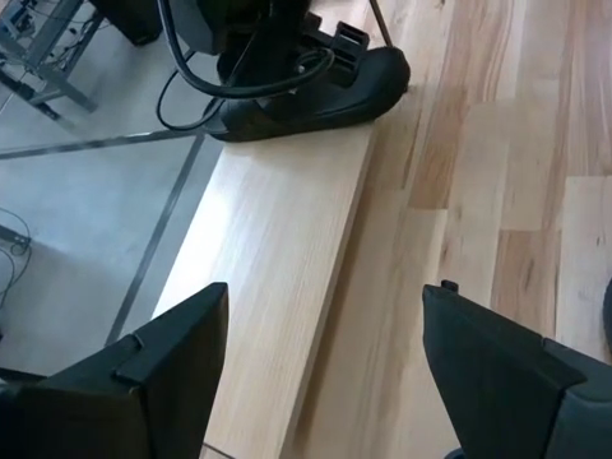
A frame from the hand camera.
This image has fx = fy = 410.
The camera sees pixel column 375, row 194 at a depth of 43.0 cm.
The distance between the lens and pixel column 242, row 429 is 33.7 cm.
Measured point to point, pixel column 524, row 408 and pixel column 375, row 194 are 37.1 cm apart.
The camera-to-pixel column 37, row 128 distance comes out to 363.5 cm.
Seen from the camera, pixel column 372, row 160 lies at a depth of 45.4 cm.
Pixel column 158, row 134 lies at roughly 256.4 cm from the camera.
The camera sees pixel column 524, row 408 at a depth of 6.6 cm.
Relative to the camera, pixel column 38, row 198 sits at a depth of 298.8 cm.
